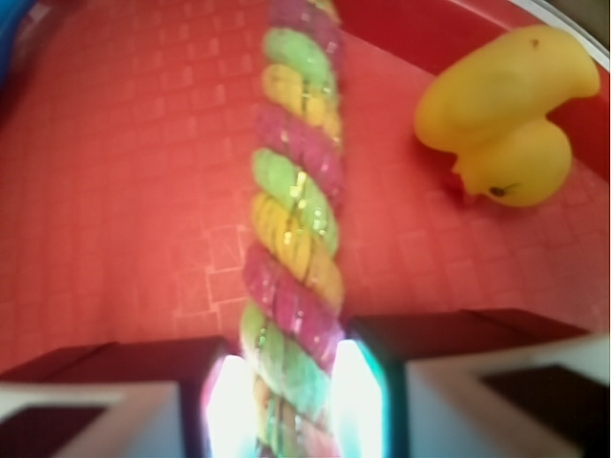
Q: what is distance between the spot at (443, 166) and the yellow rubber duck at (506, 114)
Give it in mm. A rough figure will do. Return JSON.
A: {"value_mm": 21}
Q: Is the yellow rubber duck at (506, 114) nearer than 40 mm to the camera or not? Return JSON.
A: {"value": false}
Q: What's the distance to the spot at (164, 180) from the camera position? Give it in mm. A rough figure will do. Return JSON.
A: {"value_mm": 77}
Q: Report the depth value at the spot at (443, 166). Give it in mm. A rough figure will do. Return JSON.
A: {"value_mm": 73}
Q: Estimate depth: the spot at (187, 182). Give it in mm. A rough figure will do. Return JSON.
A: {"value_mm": 76}
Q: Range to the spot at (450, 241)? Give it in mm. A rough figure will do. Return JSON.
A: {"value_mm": 70}
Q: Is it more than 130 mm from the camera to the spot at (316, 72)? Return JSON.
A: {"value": false}
